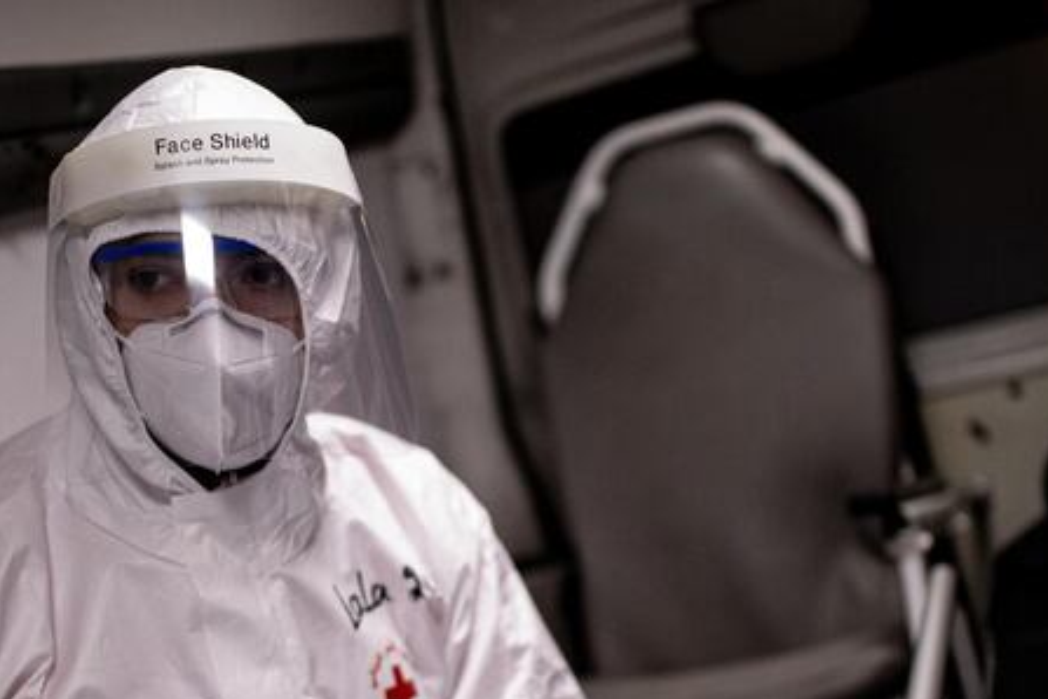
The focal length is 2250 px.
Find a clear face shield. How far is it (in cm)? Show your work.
Pixel: (230, 287)
Opposite edges: (90, 141), (409, 437)
Span in pixels = √((409 - 90)² + (437 - 141)²) = 435 px
Physical span ≈ 31.2 cm
Distance = focal length · physical span / span in pixels = 2250 · 31.2 / 435 = 161.4 cm
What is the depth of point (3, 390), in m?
2.011
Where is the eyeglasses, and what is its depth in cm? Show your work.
Pixel: (184, 284)
Opposite edges: (94, 270), (294, 287)
Span in pixels = √((294 - 94)² + (287 - 270)²) = 201 px
Physical span ≈ 14.4 cm
Distance = focal length · physical span / span in pixels = 2250 · 14.4 / 201 = 161.2 cm
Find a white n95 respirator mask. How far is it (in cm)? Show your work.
Pixel: (216, 383)
Opposite edges: (120, 350), (294, 411)
Span in pixels = √((294 - 120)² + (411 - 350)²) = 184 px
Physical span ≈ 13.1 cm
Distance = focal length · physical span / span in pixels = 2250 · 13.1 / 184 = 160.2 cm
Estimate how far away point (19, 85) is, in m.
1.943
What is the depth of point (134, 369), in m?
1.613
